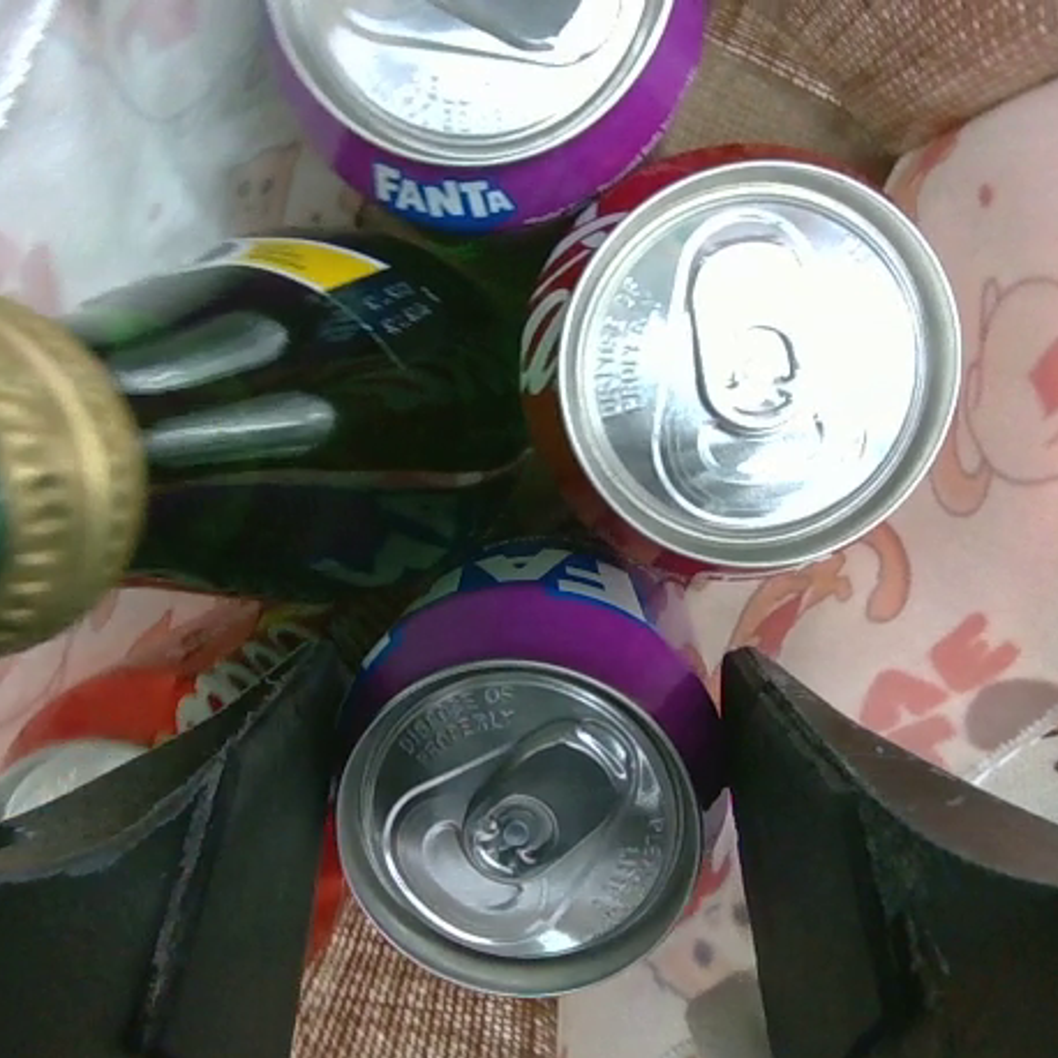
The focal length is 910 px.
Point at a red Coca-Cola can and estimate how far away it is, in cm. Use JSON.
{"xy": [740, 340], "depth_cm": 12.2}
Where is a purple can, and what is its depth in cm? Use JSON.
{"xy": [467, 114], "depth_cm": 11.7}
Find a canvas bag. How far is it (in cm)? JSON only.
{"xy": [68, 148], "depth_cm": 12.9}
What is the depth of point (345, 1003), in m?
0.180
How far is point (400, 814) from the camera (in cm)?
13.2
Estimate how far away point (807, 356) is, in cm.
12.2
